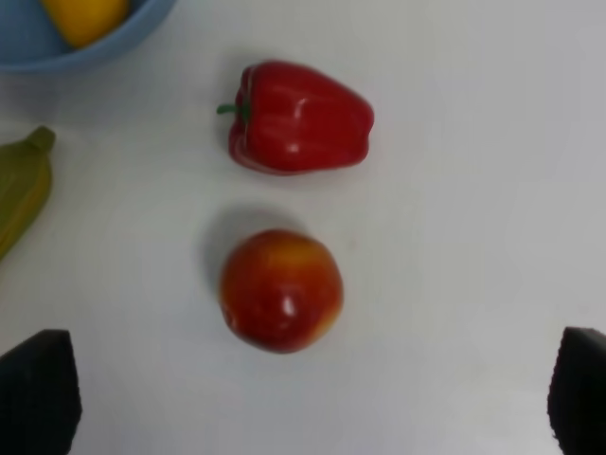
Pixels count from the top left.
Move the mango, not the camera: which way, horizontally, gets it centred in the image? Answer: Right.
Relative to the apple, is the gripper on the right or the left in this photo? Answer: Right.
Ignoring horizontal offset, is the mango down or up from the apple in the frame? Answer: Up.
